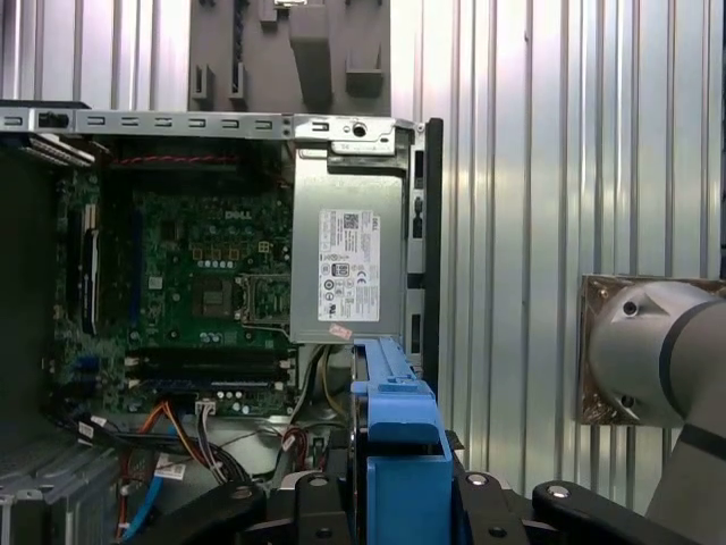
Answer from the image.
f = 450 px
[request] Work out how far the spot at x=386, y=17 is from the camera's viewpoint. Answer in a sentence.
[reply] The distance between the lens and the spot at x=386, y=17 is 18.7 inches.
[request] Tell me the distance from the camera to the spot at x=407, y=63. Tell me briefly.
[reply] The spot at x=407, y=63 is at a depth of 19.0 inches.
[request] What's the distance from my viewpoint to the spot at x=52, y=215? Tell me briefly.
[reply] The depth of the spot at x=52, y=215 is 17.3 inches.
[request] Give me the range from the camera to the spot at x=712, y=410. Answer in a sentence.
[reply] From where the picture was taken, the spot at x=712, y=410 is about 12.3 inches away.
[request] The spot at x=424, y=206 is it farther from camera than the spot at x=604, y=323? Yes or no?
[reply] No
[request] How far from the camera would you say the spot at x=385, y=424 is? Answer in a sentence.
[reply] Relative to the camera, the spot at x=385, y=424 sits at a depth of 4.4 inches.
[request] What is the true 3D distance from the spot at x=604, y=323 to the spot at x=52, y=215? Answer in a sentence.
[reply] The real-world distance between the spot at x=604, y=323 and the spot at x=52, y=215 is approximately 22.3 inches.
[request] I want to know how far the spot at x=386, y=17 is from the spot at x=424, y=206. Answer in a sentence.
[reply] The distance of the spot at x=386, y=17 from the spot at x=424, y=206 is about 11.1 inches.
